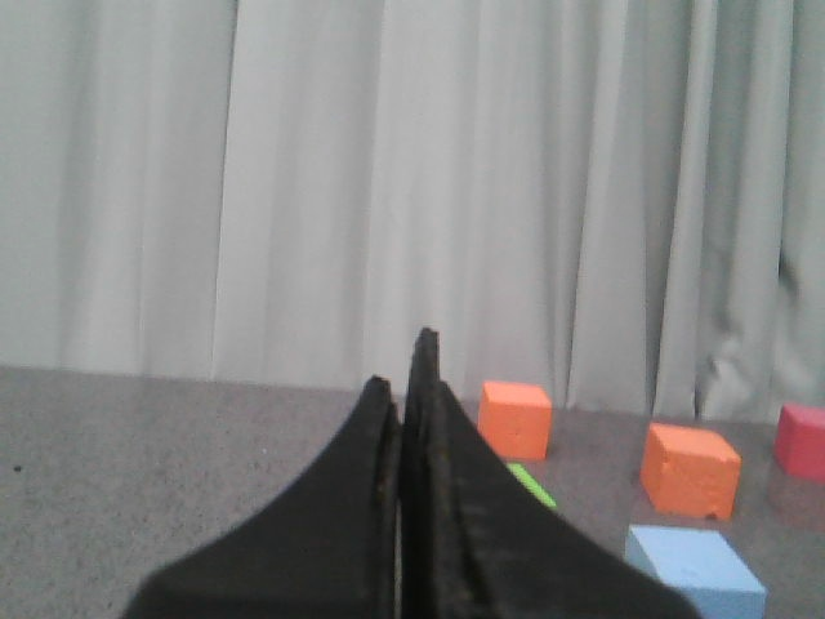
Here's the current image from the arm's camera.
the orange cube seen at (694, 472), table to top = 6 centimeters
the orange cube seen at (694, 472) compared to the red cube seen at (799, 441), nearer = The orange cube
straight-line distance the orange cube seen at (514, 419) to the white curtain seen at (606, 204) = 28 centimeters
